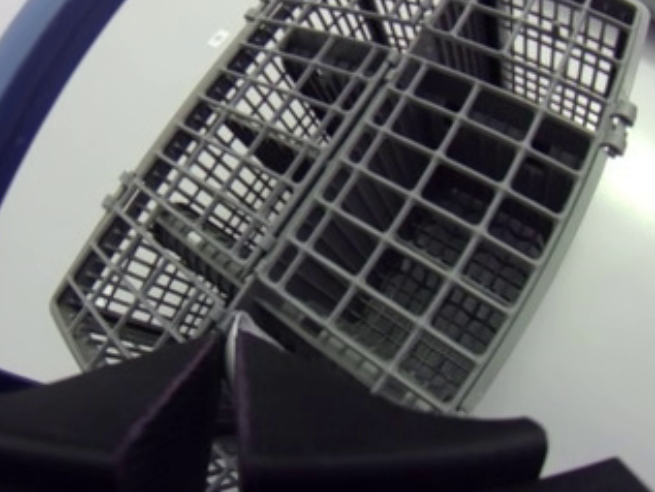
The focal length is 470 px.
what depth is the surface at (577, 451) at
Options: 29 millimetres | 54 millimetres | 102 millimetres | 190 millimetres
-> 190 millimetres
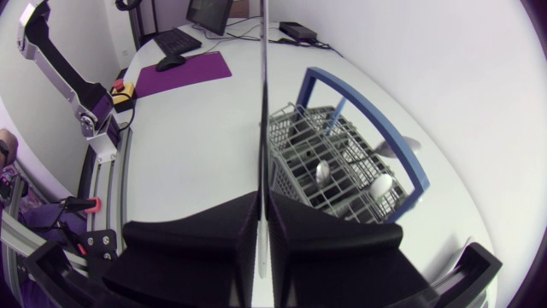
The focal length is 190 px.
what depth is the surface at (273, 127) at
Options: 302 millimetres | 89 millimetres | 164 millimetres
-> 302 millimetres
